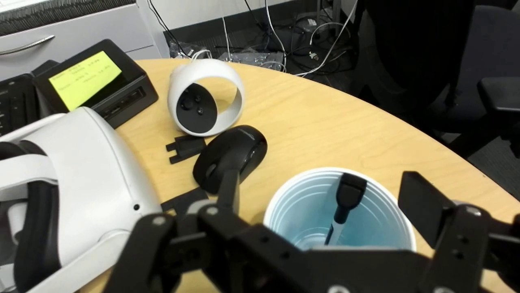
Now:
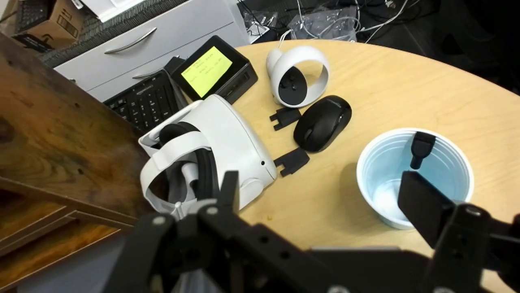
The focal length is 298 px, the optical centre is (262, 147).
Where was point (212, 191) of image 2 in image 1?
[46, 249]
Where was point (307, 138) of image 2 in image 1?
[210, 176]
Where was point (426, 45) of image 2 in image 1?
hidden
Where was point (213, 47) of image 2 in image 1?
[102, 52]
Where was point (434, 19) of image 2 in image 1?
[350, 74]
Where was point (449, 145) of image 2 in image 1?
[382, 193]
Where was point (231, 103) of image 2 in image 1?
[115, 124]
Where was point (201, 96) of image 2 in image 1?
[71, 109]
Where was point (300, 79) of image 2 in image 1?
[209, 103]
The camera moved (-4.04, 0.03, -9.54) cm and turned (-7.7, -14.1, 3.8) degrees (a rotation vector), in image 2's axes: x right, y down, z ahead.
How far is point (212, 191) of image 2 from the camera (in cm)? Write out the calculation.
Same point in image 1: (46, 249)
Lens distortion: small
With the camera's turn undone = (46, 249) rotated by (7.7, 14.1, -3.8) degrees = (152, 206)
Parallax in x = 152 - 212 = -60 px
Pixels from centre = 152 - 262 = -110 px
Depth = (focal length * move right - pixels from centre * move ahead) / parallax = (298 * (-4.04) - (-110) * (-9.54)) / (-60) = (-1203.92 - 1049.4) / (-60) = -2253.32 / (-60) = 37.6 cm
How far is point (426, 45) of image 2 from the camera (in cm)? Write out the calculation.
Same point in image 1: hidden, so can't triangulate
Depth by eye: about 130.0 cm
